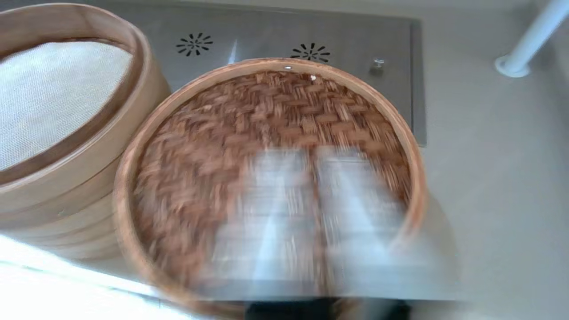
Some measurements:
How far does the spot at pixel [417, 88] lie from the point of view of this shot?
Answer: about 53.4 cm
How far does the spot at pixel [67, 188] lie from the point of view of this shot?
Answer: about 27.6 cm
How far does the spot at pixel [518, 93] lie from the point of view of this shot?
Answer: about 50.9 cm
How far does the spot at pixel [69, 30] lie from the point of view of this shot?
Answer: about 36.6 cm
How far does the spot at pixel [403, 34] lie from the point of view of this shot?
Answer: about 61.3 cm
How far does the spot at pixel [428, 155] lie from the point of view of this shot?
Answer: about 45.8 cm
